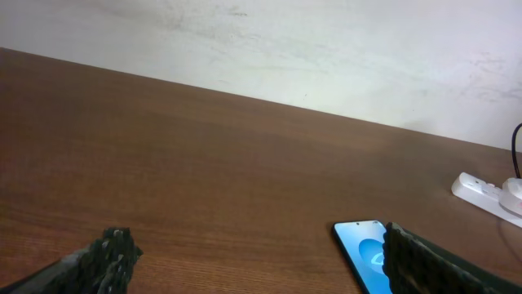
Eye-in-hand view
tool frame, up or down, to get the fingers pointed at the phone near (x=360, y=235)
down
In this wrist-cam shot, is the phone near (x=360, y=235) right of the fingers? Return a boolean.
true
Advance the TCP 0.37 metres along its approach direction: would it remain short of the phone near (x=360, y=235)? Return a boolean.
false
